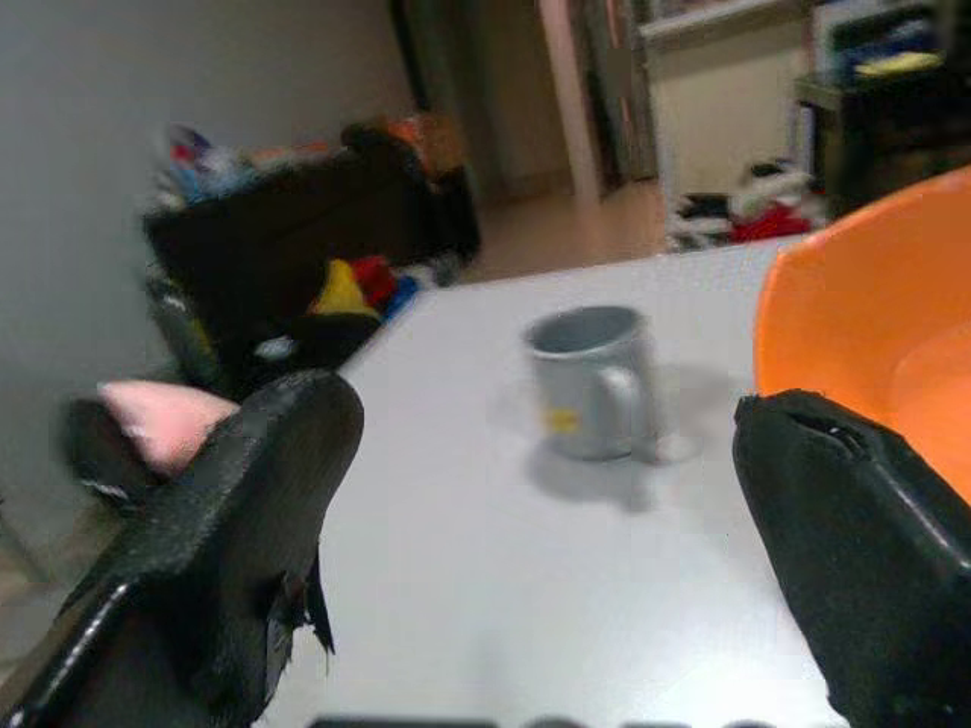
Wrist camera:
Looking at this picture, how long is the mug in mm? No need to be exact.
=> 110
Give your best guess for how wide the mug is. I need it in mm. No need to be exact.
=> 71
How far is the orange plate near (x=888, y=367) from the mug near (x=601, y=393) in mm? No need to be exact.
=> 156
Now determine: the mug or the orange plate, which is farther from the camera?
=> mug
